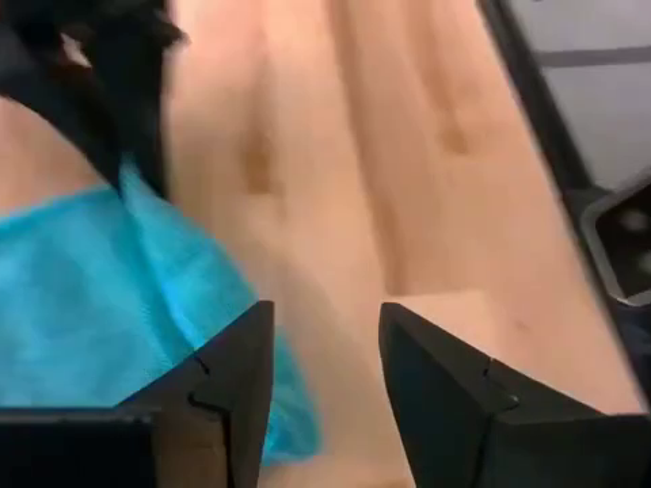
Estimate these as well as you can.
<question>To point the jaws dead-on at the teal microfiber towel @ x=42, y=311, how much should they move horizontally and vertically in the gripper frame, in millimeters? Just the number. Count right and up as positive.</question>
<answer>(-116, -32)</answer>
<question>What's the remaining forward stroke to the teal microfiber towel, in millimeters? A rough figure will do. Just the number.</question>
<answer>66</answer>
